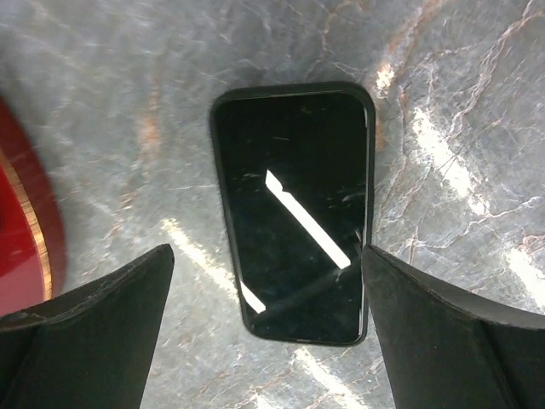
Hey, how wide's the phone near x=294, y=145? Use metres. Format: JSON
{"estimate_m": 0.075}
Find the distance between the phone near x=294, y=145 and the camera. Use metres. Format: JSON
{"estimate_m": 0.154}
